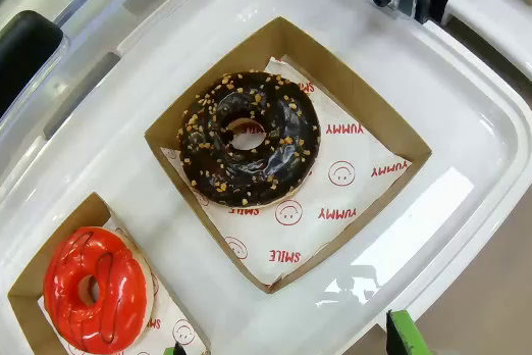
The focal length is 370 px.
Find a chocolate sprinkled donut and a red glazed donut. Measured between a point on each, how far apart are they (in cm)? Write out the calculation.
Chocolate sprinkled donut: at (235, 178), depth ≈ 22.4 cm
Red glazed donut: at (102, 326), depth ≈ 23.2 cm
Difference across the image ≈ 13.6 cm
Depth difference = 23.2 − 22.4 = 0.8 cm
Straight-line distance = √(difference across the image² + depth difference²) = √(13.6² + 0.8²) = 13.6 cm
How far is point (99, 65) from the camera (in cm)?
27.2
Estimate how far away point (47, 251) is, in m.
0.26
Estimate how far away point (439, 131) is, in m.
0.22
